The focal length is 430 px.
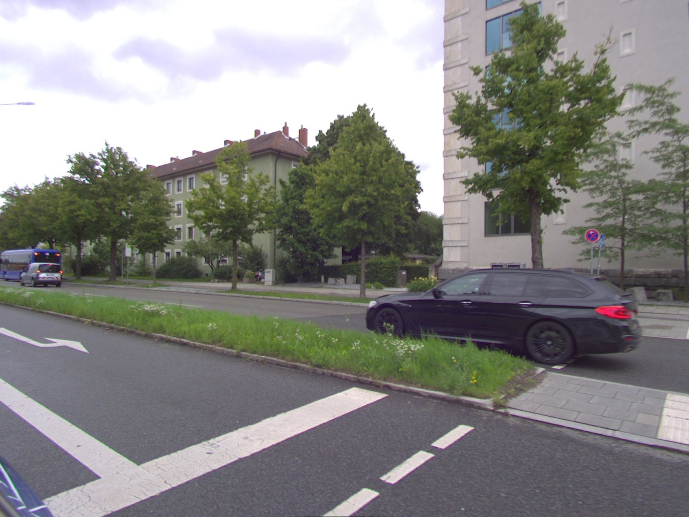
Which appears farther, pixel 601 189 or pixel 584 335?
pixel 601 189

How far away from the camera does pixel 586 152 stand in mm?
13779

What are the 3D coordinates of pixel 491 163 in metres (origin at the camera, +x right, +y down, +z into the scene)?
(4.74, -2.98, 13.91)

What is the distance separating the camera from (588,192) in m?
23.5

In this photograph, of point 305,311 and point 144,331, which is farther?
point 305,311

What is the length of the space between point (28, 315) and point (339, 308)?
36.2 ft

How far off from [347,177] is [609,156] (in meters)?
12.5

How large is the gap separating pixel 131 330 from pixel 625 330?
9.27 meters

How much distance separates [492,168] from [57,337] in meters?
13.9

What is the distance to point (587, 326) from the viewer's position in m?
6.21

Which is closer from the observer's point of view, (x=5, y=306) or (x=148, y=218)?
(x=5, y=306)

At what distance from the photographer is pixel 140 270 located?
178ft

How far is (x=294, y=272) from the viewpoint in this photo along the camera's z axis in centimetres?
3116

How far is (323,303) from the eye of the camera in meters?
20.5

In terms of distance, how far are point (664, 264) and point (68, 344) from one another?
81.4ft

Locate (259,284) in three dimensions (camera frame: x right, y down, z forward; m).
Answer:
(-6.76, 2.05, 34.06)

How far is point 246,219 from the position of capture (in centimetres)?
2478

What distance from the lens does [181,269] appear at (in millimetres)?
45874

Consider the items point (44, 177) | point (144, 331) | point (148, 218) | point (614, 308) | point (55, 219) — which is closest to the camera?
point (614, 308)

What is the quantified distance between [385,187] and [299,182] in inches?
520

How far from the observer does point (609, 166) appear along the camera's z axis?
20138 millimetres

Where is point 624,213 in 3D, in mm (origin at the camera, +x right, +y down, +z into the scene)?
(12554, -1960, 19315)

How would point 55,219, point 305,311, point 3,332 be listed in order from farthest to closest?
point 55,219
point 305,311
point 3,332
